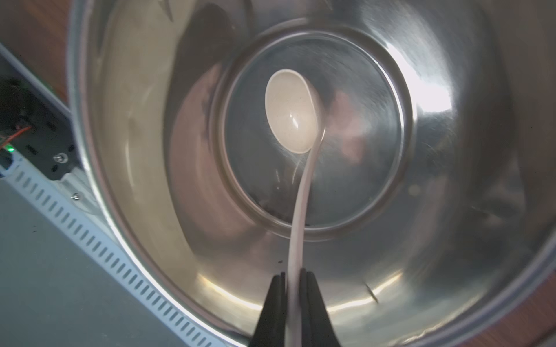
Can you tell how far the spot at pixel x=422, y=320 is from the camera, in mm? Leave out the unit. 114
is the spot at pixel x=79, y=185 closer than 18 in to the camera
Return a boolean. true
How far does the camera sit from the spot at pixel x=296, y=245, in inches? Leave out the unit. 4.1
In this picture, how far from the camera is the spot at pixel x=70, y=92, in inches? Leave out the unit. 3.5
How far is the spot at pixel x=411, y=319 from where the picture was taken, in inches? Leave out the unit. 4.7
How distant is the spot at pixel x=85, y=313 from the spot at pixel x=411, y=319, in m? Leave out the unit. 0.434
